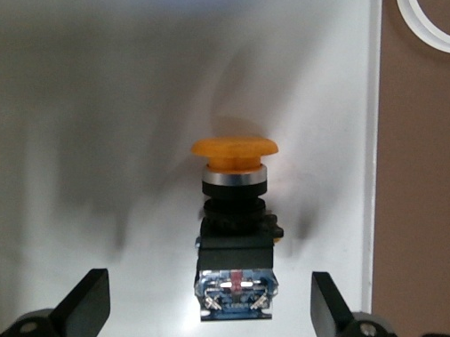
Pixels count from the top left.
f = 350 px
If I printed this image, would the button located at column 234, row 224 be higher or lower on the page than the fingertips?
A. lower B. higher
B
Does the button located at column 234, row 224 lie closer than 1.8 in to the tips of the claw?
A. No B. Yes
B
